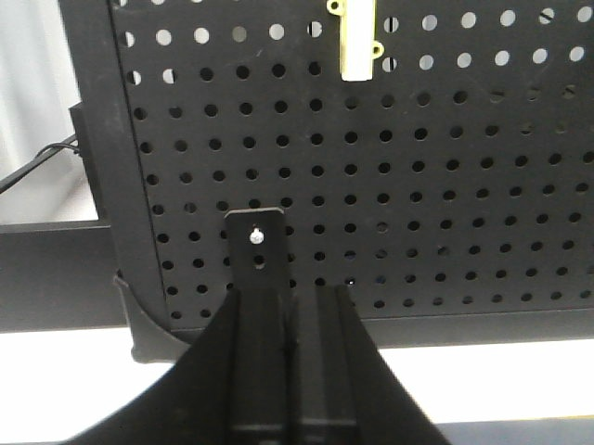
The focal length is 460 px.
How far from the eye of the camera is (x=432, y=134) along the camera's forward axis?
0.209 meters

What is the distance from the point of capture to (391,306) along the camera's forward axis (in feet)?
0.818

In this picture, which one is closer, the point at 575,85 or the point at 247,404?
the point at 247,404

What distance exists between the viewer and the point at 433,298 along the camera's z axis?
0.247 metres

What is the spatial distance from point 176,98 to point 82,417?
6.74 inches

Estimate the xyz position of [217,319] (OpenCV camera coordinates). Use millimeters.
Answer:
(-14, 23, 93)

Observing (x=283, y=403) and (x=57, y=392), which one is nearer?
(x=283, y=403)

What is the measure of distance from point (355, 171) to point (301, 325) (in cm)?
13.6

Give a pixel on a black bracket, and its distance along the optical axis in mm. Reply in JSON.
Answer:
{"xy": [258, 245], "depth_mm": 226}

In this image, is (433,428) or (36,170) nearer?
(433,428)

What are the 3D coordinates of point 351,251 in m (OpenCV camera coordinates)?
(0.034, 0.025, 0.238)

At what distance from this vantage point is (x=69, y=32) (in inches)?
7.41

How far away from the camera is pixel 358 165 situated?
21.5 centimetres

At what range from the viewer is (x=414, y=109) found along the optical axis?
204 mm

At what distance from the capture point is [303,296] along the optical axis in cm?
10.4

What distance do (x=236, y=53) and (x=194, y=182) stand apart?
63 mm

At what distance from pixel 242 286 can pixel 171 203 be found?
5.5cm

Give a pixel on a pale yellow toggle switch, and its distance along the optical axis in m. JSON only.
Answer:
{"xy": [355, 42], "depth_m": 0.176}

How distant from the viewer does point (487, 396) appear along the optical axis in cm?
23.9
